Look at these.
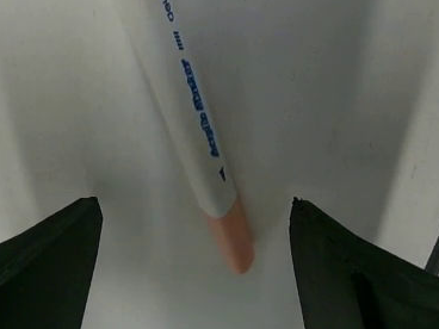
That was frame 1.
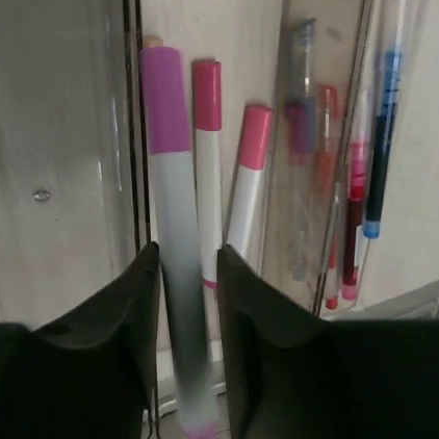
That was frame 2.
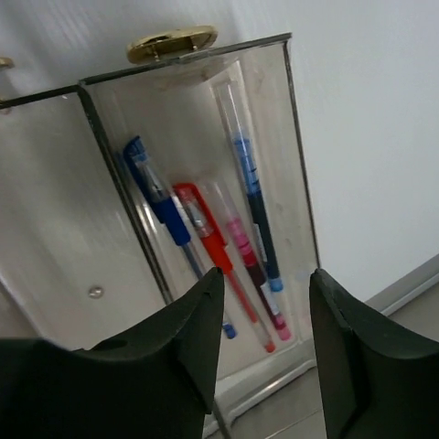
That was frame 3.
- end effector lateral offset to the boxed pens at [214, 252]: 0.03 meters left.
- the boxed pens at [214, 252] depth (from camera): 0.23 meters.
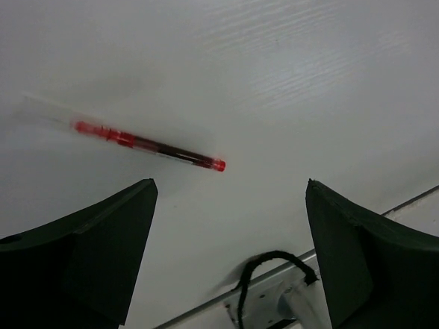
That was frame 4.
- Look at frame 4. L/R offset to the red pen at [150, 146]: 0.06 meters left.
